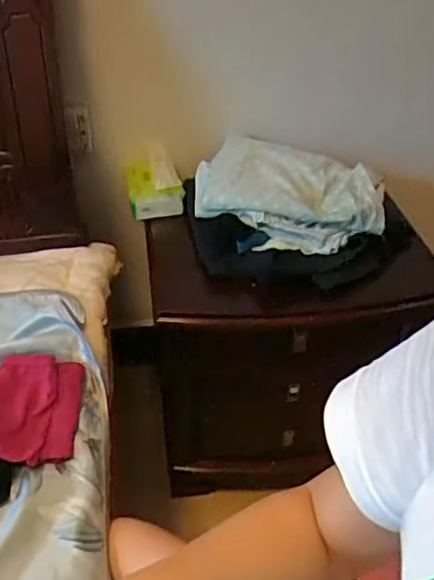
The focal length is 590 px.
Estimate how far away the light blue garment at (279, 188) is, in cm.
100.7
